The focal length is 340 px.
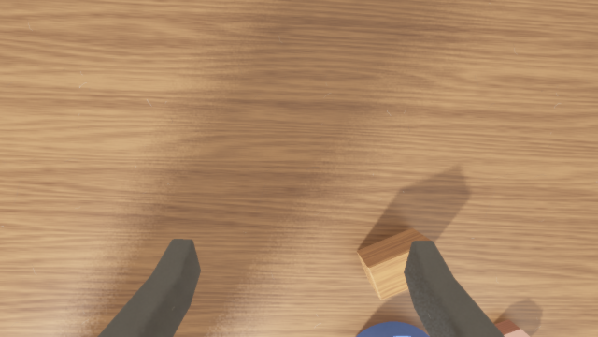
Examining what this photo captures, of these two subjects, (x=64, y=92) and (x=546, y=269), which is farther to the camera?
(x=546, y=269)

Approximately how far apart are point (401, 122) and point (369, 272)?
0.134 m

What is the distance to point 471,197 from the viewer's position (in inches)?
12.37

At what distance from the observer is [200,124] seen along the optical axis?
0.982 ft

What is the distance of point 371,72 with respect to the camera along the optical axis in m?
0.302

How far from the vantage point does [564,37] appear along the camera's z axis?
30.7cm

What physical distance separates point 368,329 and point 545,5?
333 mm

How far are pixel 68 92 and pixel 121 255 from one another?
148mm

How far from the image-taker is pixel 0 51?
0.946 ft

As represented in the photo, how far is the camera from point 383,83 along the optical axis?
0.303 m

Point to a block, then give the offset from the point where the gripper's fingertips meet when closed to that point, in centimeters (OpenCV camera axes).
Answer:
(389, 262), offset (7.0, 4.2, 14.4)

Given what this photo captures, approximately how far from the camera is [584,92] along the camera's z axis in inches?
12.26

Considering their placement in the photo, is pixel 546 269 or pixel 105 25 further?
pixel 546 269

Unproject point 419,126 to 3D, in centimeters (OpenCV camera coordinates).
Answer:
(10.8, -3.7, 30.7)

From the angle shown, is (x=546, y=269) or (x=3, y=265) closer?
(x=3, y=265)

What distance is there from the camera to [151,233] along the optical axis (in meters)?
0.305

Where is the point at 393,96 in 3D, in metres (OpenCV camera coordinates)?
(0.085, -0.064, 0.305)

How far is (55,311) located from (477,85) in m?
0.430
